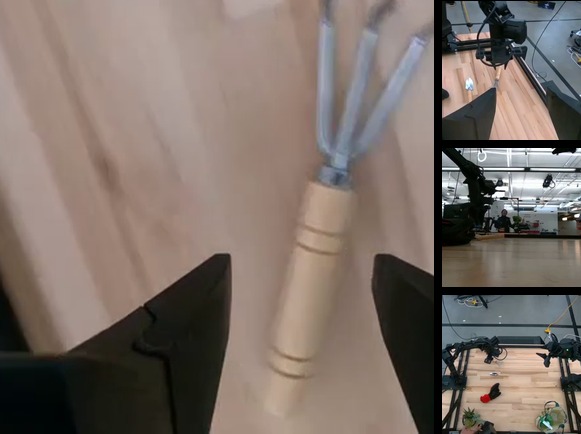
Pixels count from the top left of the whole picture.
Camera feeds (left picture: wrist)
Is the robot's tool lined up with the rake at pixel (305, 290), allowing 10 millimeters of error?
No
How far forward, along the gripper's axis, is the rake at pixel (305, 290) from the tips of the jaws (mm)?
I'd say 44 millimeters.
